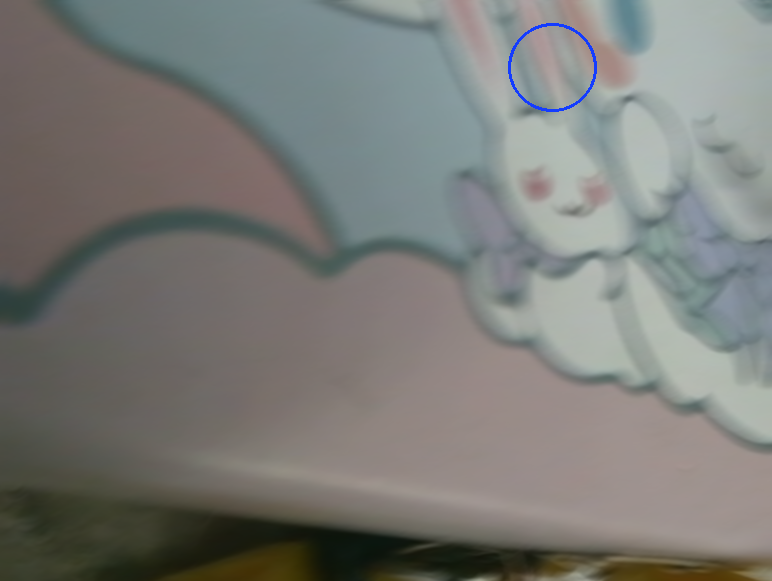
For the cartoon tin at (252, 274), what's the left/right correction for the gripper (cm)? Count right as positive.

-1.4

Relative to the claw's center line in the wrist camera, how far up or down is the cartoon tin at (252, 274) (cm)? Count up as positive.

5.8

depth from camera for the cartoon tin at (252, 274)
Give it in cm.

4.2

